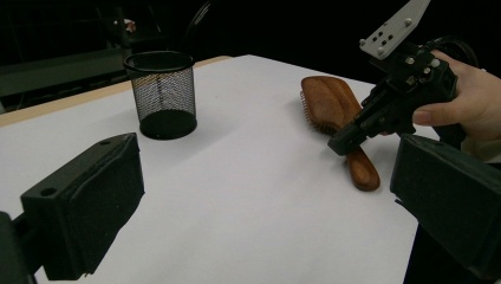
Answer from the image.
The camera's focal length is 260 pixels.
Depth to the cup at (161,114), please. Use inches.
Estimated at 13.1 inches.
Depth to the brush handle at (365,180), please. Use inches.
Estimated at 11.3 inches.
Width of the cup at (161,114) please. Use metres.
Around 0.075 metres, I'd say.
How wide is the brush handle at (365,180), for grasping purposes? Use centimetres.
Around 2.9 centimetres, I'd say.
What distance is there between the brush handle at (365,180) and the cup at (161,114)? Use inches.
It's about 10.3 inches.
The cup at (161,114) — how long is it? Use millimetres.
Somewhere around 126 millimetres.
